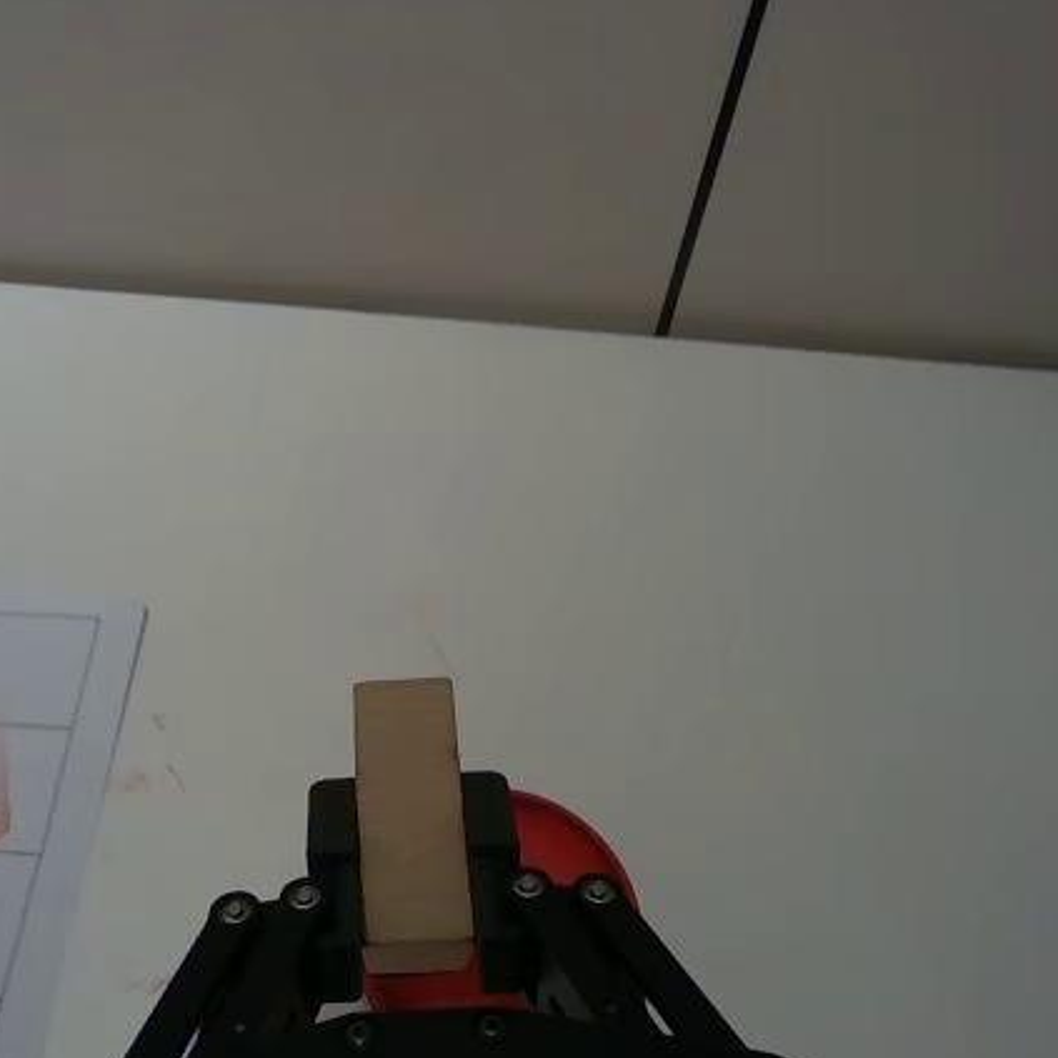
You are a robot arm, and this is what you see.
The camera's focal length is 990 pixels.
**Question:** would the stamp at pixel (411, 819) be more than 4 centimetres across
(Y/N)
**Answer:** N

**Question:** What is the real-world size of the stamp at pixel (411, 819) at its longest in cm? Reply in plain English.
**Answer:** I make the stamp at pixel (411, 819) about 4.6 centimetres.

